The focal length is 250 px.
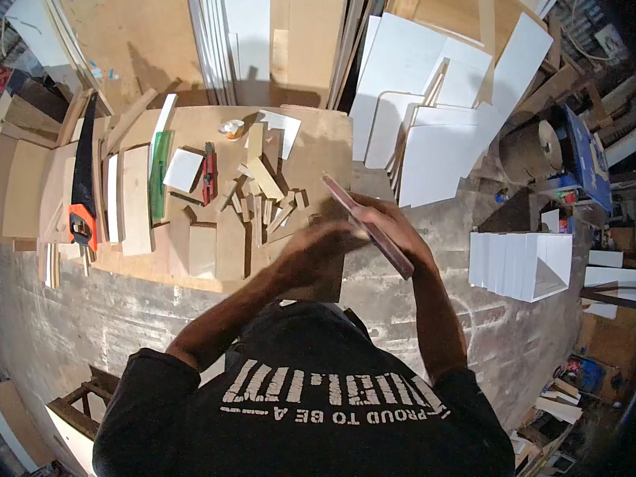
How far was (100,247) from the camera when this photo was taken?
0.524 metres

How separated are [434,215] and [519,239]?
0.626 metres

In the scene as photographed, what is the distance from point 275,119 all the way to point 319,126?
125 mm

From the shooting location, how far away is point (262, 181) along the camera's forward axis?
60.4 cm

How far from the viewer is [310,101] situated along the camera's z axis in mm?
1110

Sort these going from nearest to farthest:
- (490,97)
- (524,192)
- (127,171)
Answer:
1. (127,171)
2. (490,97)
3. (524,192)

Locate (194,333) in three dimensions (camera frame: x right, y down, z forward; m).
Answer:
(-0.189, 0.151, 0.325)

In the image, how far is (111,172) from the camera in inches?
19.99

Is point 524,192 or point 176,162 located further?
point 524,192

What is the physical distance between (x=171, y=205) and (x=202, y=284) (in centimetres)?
23.5

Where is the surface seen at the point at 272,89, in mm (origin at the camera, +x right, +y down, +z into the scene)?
(-222, -769, 1076)

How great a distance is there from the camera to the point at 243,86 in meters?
1.074

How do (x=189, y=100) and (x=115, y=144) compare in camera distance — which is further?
(x=189, y=100)

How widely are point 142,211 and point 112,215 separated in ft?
0.356

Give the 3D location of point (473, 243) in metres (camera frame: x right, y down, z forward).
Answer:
(1.100, 0.043, 1.469)

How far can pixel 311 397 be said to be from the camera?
21.7 centimetres

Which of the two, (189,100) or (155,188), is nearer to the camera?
(155,188)

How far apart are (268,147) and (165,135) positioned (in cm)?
32.5

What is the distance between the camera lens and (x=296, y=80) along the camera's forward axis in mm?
1011

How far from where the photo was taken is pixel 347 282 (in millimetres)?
1488

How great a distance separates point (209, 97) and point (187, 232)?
3.038 feet

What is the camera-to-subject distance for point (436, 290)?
1.153 feet

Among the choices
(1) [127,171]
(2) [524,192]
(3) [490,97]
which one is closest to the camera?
(1) [127,171]
